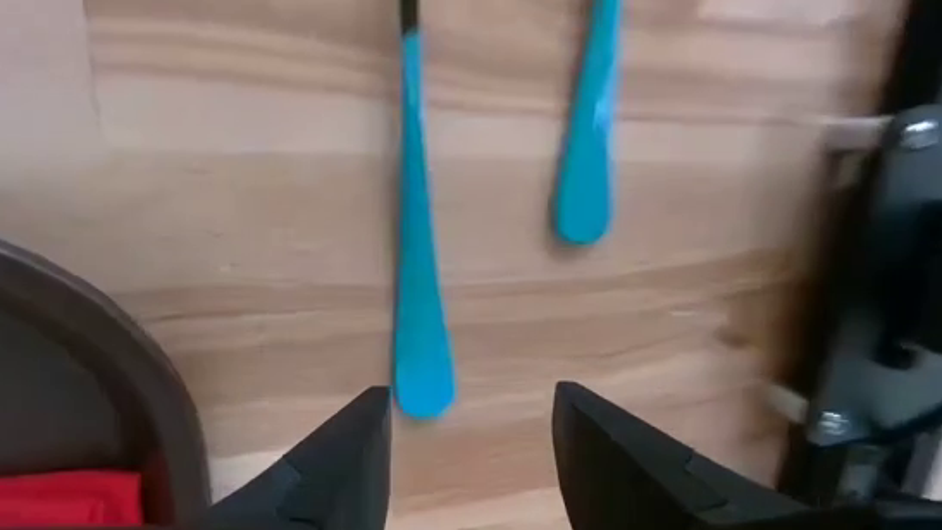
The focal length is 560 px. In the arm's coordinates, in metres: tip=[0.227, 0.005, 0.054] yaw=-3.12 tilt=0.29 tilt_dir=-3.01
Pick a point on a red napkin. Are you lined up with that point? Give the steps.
Red napkin: at (74, 499)
Where the gripper would land: (392, 307)
Error right in the image ≈ -0.089 m
Error up in the image ≈ -0.039 m
Image right, in the arm's axes = (cos(yaw), sin(yaw)) = (cos(-3.12), sin(-3.12)) = (-1.000, -0.022)
Image up, in the arm's axes = (-sin(yaw), cos(yaw)) = (0.022, -1.000)
Move = error right × image right + error up × image up = -0.089 × (-1.000, -0.022) + (-0.039) × (0.022, -1.000) = (0.088, 0.041) m
Goal = tip + move = (0.227, 0.005) + (0.088, 0.041) = (0.315, 0.046) m
Length of the move = √(0.088² + 0.041²) = 0.097 m
Lined up (within 0.02 m)? 0.097 ≥ 0.02, so no
